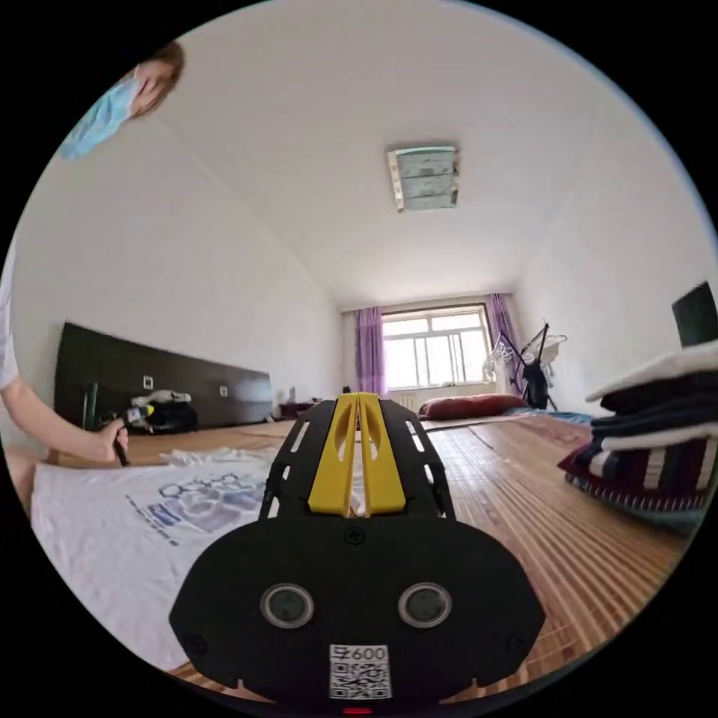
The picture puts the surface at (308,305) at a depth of 3.48 meters.
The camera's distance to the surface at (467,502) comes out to 0.21 meters.
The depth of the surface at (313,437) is 0.08 meters.
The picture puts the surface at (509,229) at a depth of 2.07 meters.
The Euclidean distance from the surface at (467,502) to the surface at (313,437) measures 0.24 meters.
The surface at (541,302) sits 2.49 meters from the camera.
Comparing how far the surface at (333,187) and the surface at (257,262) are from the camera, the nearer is the surface at (333,187).
